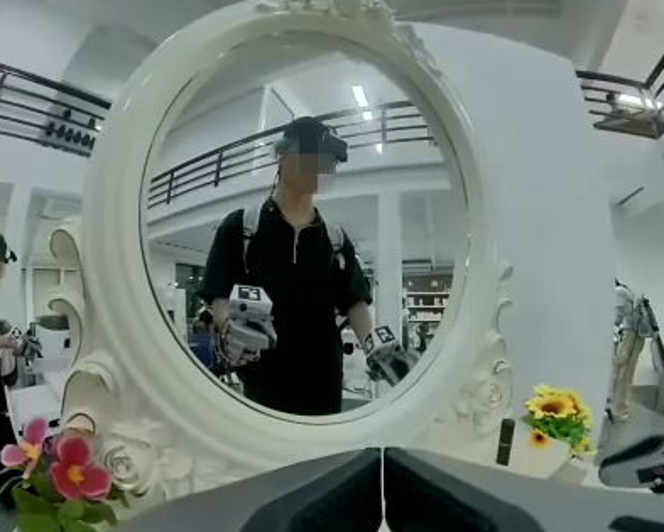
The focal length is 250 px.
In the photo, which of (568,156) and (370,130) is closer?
(568,156)

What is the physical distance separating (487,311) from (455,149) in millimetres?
286

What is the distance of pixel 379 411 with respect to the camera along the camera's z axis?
29.8cm

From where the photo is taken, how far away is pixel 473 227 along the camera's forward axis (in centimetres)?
39.1

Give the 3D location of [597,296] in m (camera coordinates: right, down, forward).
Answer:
(0.727, 0.040, 0.480)

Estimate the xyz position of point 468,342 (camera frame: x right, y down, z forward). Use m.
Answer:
(0.207, 0.110, 0.337)

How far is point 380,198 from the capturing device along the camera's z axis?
3.099m

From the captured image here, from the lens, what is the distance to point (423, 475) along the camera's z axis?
6.2cm

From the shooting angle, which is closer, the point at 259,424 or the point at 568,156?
the point at 259,424

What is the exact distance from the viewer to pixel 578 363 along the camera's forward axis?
456 millimetres

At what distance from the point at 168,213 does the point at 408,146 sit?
367.5 cm

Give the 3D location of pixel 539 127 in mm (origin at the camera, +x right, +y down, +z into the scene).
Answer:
(600, -470, 613)

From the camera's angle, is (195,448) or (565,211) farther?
(565,211)

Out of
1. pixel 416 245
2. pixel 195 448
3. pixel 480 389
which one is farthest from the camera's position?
pixel 416 245

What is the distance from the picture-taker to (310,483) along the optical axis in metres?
0.063

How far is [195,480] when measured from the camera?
0.201m

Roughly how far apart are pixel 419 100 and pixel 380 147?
3.001 meters

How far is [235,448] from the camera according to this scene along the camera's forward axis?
210 mm

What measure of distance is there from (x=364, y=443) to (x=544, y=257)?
0.657 meters

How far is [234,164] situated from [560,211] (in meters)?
4.053

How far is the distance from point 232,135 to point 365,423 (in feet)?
14.981

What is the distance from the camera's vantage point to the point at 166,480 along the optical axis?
188mm

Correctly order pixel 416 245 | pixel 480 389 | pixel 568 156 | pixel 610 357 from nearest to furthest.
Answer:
1. pixel 480 389
2. pixel 610 357
3. pixel 568 156
4. pixel 416 245
